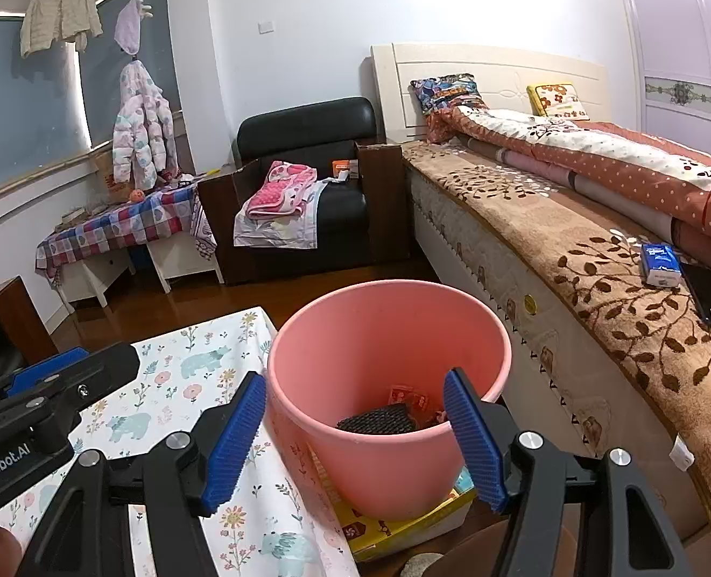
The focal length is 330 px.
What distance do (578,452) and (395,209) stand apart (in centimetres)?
120.1

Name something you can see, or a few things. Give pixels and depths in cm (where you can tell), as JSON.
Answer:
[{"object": "blue tissue pack", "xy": [660, 264]}, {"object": "yellow box", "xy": [407, 524], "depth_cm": 33.7}]

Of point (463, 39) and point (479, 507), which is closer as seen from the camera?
point (479, 507)

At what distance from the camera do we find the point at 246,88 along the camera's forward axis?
171.5 centimetres

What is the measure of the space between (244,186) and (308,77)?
35.08 inches

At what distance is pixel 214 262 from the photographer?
5.135 ft

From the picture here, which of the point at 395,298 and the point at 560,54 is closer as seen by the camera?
the point at 395,298

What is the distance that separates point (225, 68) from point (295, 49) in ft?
1.490

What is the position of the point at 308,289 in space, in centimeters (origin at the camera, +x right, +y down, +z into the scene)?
(-20.8, 0.5, 145.1)

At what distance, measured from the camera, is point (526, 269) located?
535mm

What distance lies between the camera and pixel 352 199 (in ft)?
4.569

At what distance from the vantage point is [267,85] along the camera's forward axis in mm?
1721

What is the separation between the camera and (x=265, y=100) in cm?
176.6

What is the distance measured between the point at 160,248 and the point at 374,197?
3.671ft

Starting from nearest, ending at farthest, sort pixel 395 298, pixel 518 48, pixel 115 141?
pixel 395 298 < pixel 115 141 < pixel 518 48

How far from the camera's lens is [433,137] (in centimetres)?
152.8

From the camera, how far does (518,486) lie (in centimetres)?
6.2

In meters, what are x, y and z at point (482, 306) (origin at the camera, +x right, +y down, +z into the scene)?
(0.130, 0.018, 0.322)
